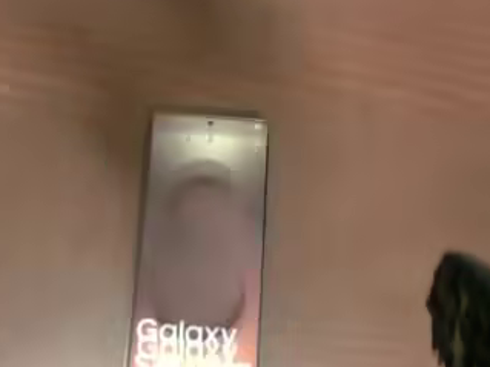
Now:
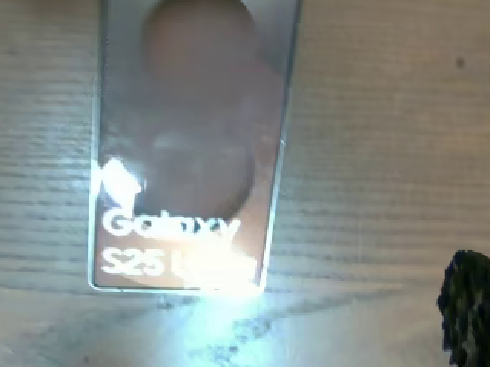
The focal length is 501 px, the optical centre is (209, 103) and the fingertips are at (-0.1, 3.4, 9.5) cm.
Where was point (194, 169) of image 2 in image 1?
[201, 292]
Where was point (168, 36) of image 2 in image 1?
[184, 207]
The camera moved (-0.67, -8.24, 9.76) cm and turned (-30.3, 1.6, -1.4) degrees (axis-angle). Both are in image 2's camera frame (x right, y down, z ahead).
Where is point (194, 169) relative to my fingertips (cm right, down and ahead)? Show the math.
Same point in image 1: (201, 292)
Lens distortion: small
Without the rotation = (201, 292) rotated by (30.3, -1.6, 1.4) degrees = (186, 18)
Disparity in y = 18 - 169 = -151 px
Pixels from centre = 18 - 103 = -85 px
Depth = (focal length · move down - pixels from centre · move ahead) / disparity = (501 · (-8.24) - (-85) · 9.76) / (-151) = (-4128.24 - (-829.6)) / (-151) = -3298.64 / (-151) = 21.8 cm
Right of the camera = (x - centre x) · depth / focal length = (194 - 209) · 21.8 / 501 = -0.7 cm
Down from the camera = (y - centre y) · depth / focal length = (169 - 103) · 21.8 / 501 = 2.9 cm
From the fingertips = (right, down, depth) - fingertips = (-0.7, 2.9, 21.8) - (-0.1, 3.4, 9.5) = (-0.6, -0.5, 12.3) cm
Between the fingers? no
